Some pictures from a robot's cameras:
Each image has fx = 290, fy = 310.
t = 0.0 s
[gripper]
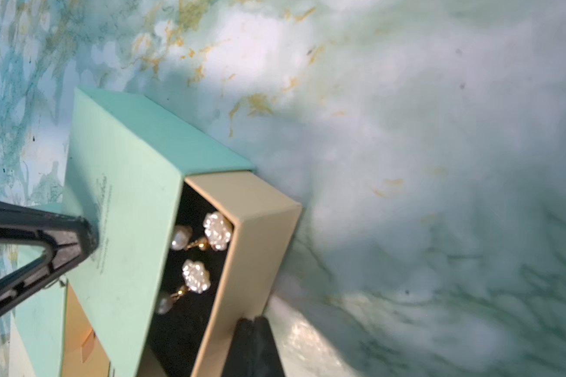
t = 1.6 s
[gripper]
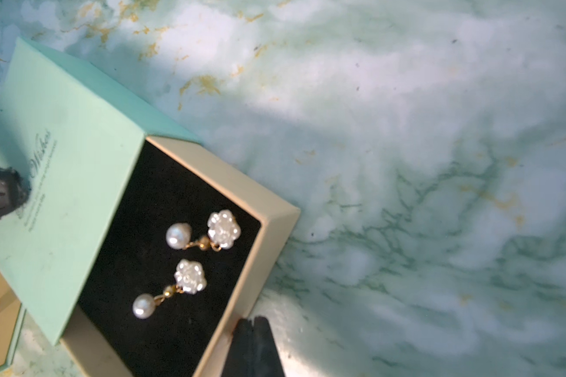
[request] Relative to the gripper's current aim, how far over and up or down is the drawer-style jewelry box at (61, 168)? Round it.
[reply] Shift it 7 cm to the left and 4 cm up.
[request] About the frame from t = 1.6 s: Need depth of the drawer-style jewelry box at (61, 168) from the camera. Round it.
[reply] About 12 cm.
